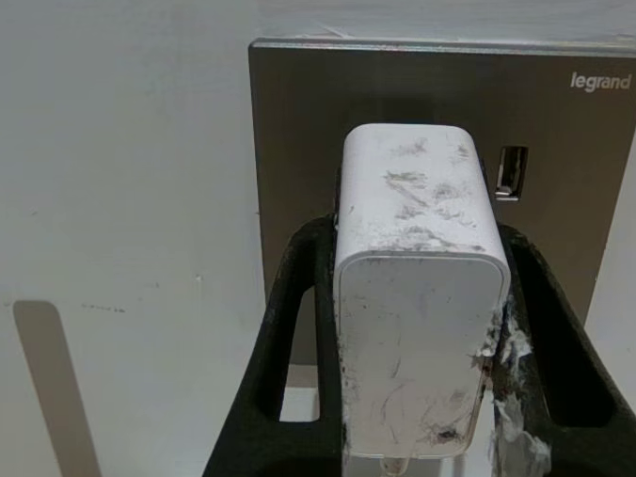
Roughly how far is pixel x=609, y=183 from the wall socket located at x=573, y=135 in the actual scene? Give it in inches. 0.7in
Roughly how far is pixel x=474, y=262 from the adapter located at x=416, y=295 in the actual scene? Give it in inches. 0.4in
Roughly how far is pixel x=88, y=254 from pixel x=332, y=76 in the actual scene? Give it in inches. 3.5in
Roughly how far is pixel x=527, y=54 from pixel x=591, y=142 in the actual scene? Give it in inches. 1.1in
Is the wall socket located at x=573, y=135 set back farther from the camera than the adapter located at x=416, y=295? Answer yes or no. yes
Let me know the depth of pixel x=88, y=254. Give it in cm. 18.0cm
